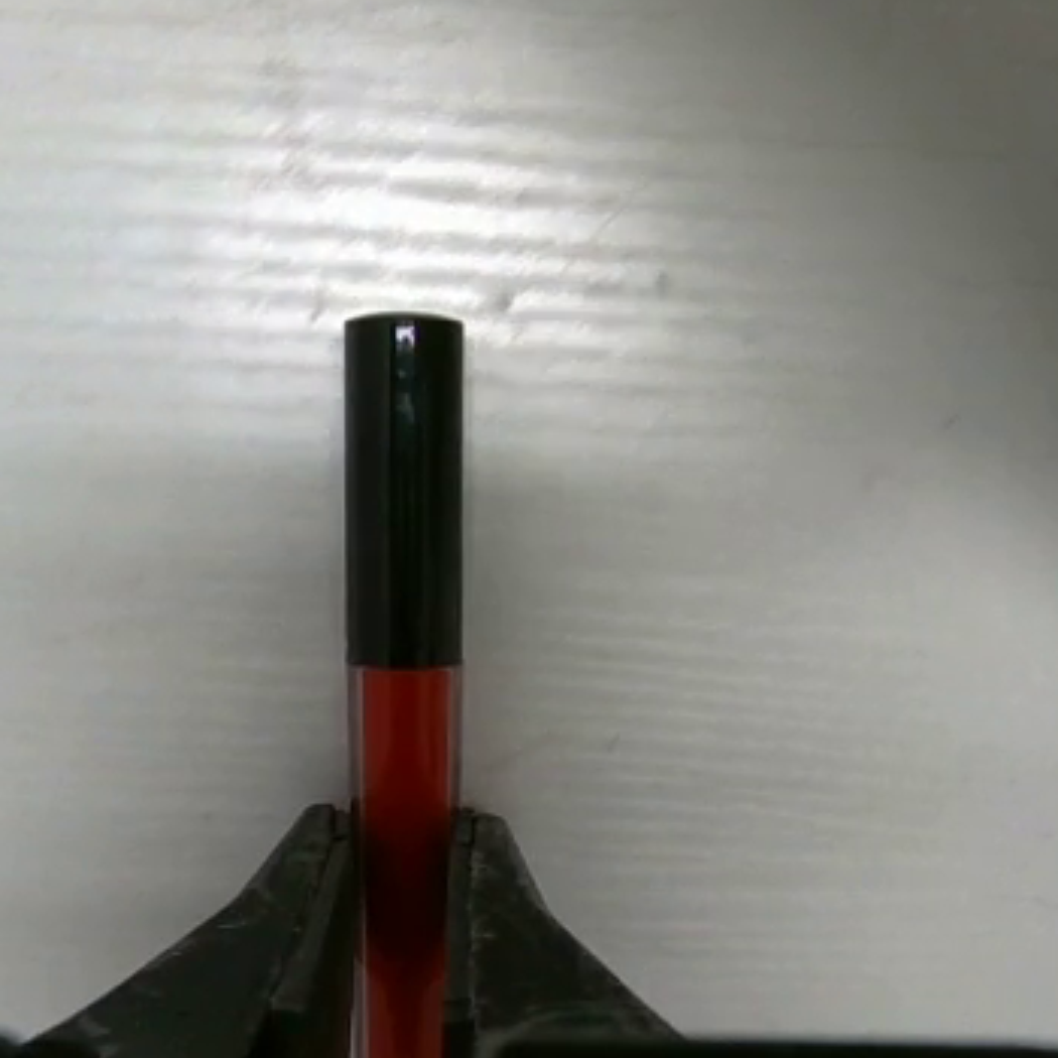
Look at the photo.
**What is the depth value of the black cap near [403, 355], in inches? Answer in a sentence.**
The z-distance from the camera to the black cap near [403, 355] is 4.9 in.

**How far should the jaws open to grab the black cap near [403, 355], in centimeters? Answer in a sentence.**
Side to side, the width of the black cap near [403, 355] is about 1.3 cm.

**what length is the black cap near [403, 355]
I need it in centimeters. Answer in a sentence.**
Lengthwise, the black cap near [403, 355] comes in at around 3.7 cm.

